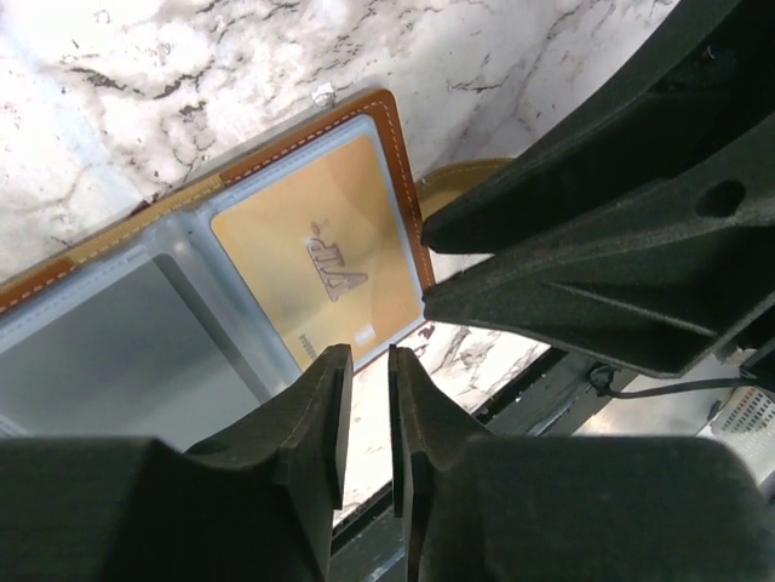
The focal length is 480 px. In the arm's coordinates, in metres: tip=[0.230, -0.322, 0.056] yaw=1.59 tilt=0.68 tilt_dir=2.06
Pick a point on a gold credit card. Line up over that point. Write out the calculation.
Gold credit card: at (321, 260)
Spot straight below the gripper: (325, 314)
Gap right in the picture ≈ 0.000 m
Gap up in the picture ≈ 0.022 m
Picture right, in the arm's axes = (cos(yaw), sin(yaw)) = (cos(1.59), sin(1.59)) = (-0.019, 1.000)
Picture up, in the arm's axes = (-sin(yaw), cos(yaw)) = (-1.000, -0.019)
Move = gap right * picture right + gap up * picture up = 0.000 * (-0.019, 1.000) + 0.022 * (-1.000, -0.019) = (-0.022, 0.000) m
New position = tip + move = (0.230, -0.322) + (-0.022, 0.000) = (0.208, -0.322) m
Distance to move = sqrt((-0.022)^2 + 0.000^2) = 0.022 m
Already lined up (within 0.02 m)? 0.022 >= 0.02, so no
